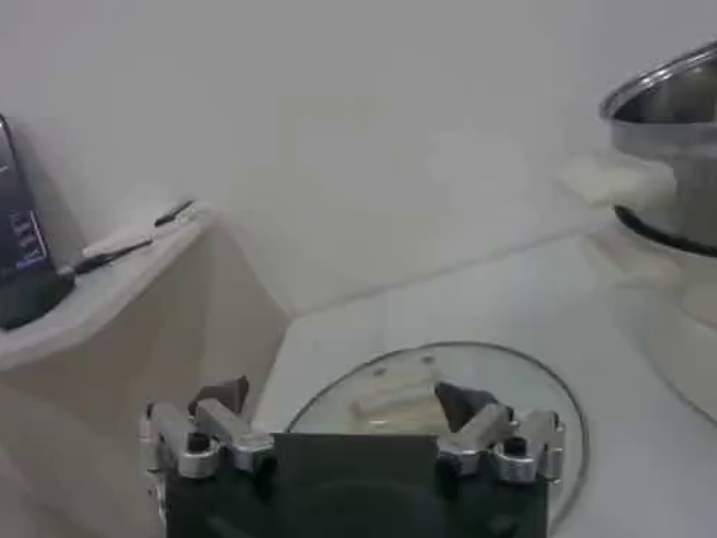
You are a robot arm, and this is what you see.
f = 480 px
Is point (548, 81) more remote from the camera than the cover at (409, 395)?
yes

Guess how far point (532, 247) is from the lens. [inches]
It's about 27.5in away.

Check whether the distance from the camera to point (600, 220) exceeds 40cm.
yes

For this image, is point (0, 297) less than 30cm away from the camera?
no

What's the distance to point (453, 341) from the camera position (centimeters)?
That's 57.2cm.

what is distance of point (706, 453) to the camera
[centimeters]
Depth: 34.6cm.

